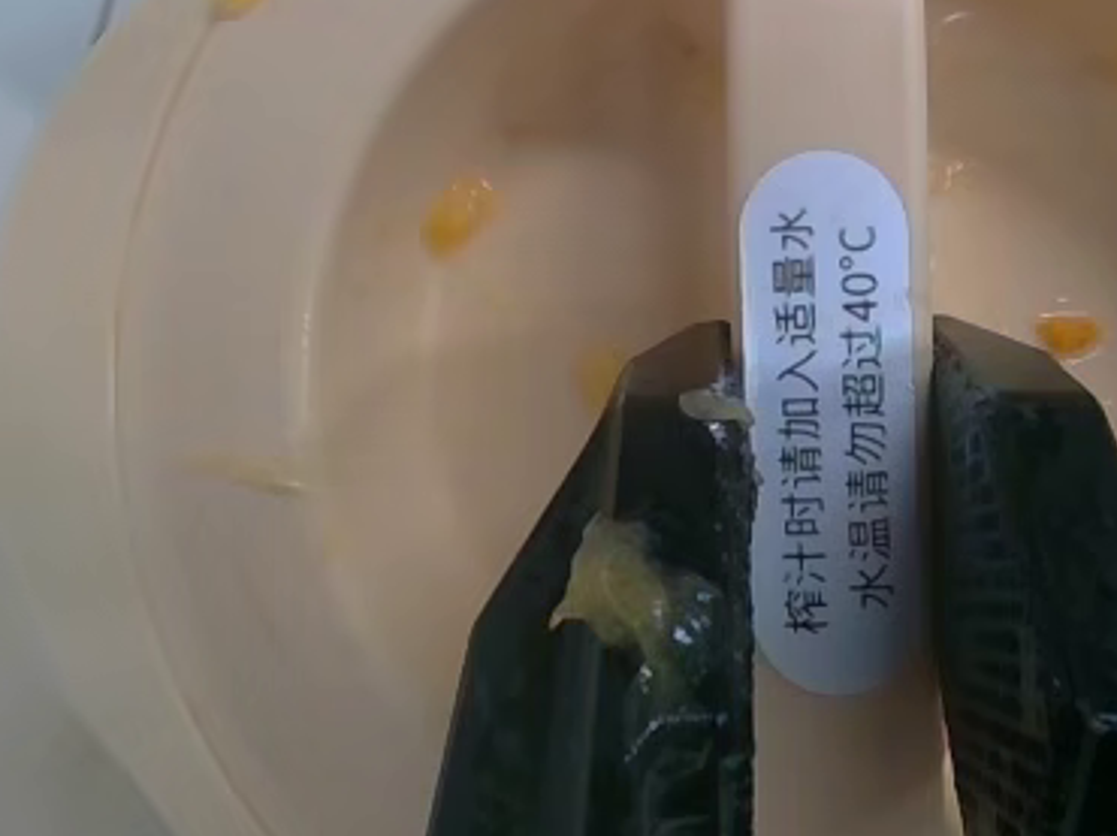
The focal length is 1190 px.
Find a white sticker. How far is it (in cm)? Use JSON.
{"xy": [831, 414], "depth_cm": 8.9}
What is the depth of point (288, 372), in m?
0.101
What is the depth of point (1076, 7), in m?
0.110
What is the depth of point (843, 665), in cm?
8.8
